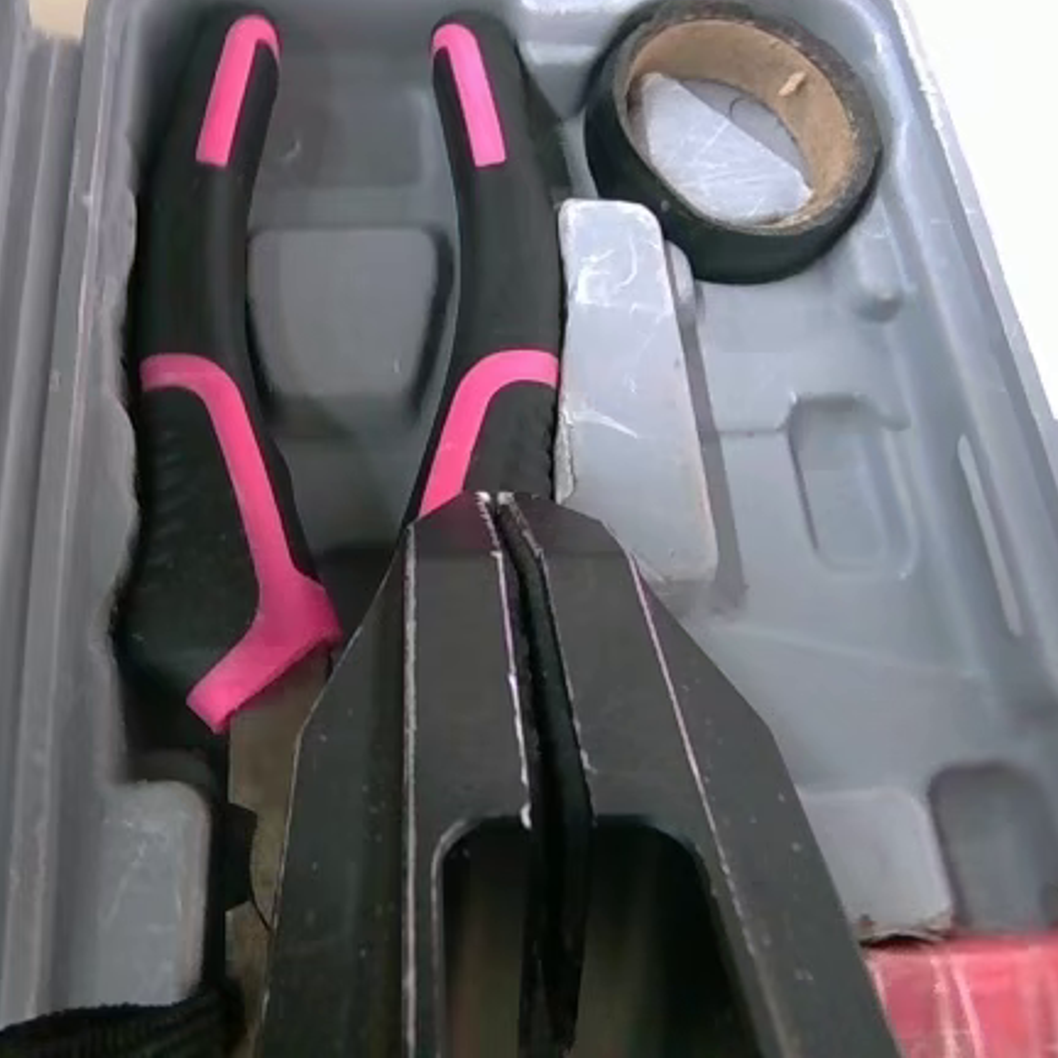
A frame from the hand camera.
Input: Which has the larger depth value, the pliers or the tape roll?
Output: the tape roll
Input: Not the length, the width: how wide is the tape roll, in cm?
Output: 4.1 centimeters
